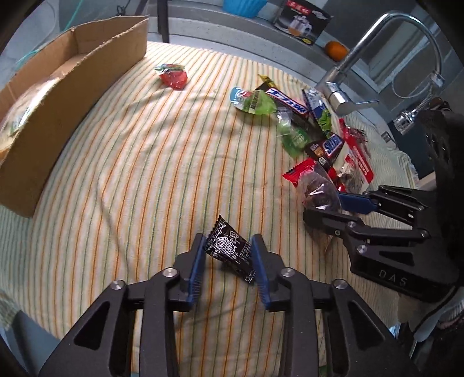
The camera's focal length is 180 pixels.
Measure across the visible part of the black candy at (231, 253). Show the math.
Physical size ≈ 2.3 cm
Opposite edges: (224, 264), (243, 238)
Size in the image = √((243 - 224)² + (264 - 238)²) = 32 px
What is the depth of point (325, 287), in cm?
6.8
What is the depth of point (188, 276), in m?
0.075
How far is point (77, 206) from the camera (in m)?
0.101
